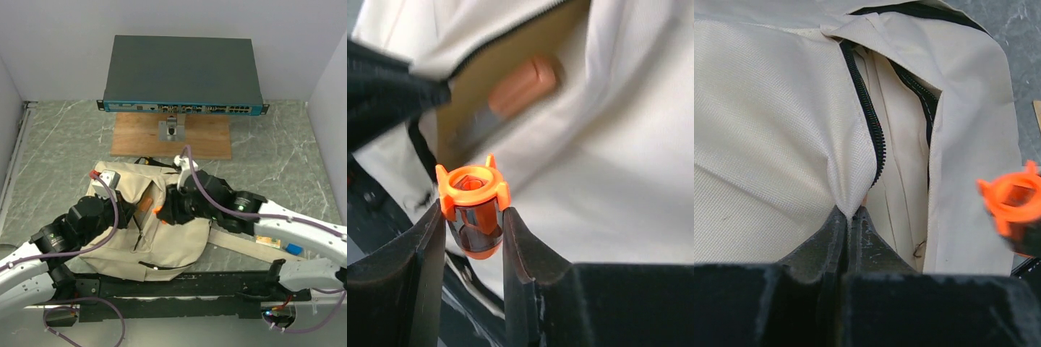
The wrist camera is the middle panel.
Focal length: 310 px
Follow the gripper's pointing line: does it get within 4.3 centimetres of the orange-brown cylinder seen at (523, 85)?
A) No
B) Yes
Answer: B
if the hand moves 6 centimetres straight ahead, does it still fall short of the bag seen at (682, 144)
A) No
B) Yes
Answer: A
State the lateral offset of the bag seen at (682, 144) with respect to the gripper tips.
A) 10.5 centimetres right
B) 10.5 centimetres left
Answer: A
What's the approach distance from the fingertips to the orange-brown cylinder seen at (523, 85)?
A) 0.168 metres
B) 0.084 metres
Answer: B
